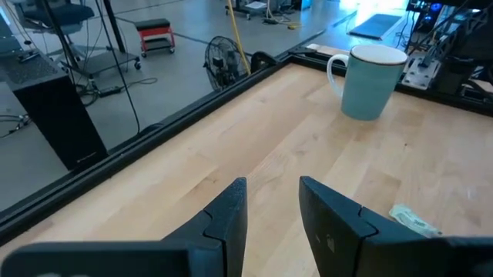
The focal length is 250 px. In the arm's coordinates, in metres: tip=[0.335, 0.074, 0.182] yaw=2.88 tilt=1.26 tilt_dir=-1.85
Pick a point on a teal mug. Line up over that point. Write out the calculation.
Teal mug: at (373, 61)
Going straight down, the gripper lands: below the picture
Gap right in the picture ~ 0.199 m
Gap up in the picture ~ 0.329 m
Picture right, in the arm's axes = (cos(yaw), sin(yaw)) = (cos(2.88), sin(2.88)) = (-0.966, 0.259)
Picture up, in the arm's axes = (-sin(yaw), cos(yaw)) = (-0.259, -0.966)
Move = gap right * picture right + gap up * picture up = 0.199 * (-0.966, 0.259) + 0.329 * (-0.259, -0.966) = (-0.277, -0.266) m
New position = tip + move = (0.335, 0.074) + (-0.277, -0.266) = (0.058, -0.192) m
Length of the move = sqrt((-0.277)**2 + (-0.266)**2) = 0.384 m
Already lined up (within 0.02 m)? 0.384 >= 0.02, so no
